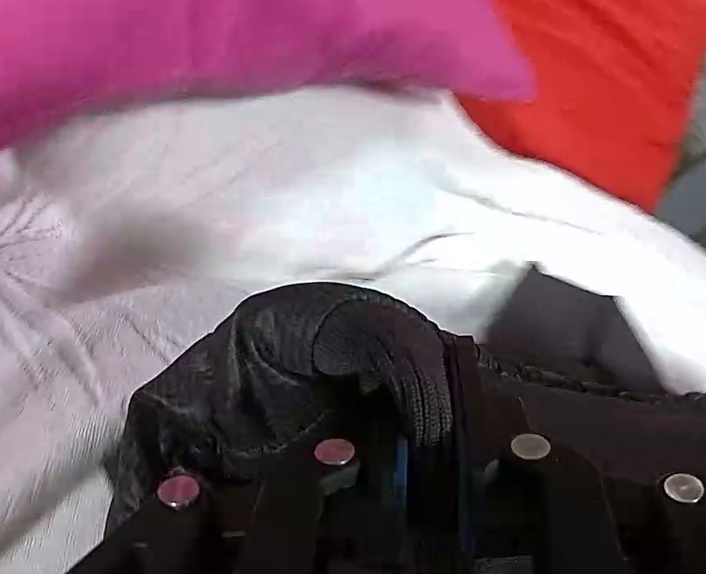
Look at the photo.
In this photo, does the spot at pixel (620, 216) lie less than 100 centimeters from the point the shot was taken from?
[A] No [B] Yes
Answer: [B]
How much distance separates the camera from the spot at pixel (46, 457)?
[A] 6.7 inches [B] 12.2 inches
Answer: [A]
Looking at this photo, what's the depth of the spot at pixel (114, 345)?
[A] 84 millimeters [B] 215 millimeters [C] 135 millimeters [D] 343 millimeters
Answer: [B]
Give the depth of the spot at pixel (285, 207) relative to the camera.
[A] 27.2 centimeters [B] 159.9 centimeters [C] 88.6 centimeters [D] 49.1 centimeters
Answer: [A]
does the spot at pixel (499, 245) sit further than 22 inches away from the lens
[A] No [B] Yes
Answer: [A]
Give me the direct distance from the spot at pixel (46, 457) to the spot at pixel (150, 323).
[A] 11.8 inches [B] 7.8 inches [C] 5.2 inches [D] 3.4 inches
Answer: [D]
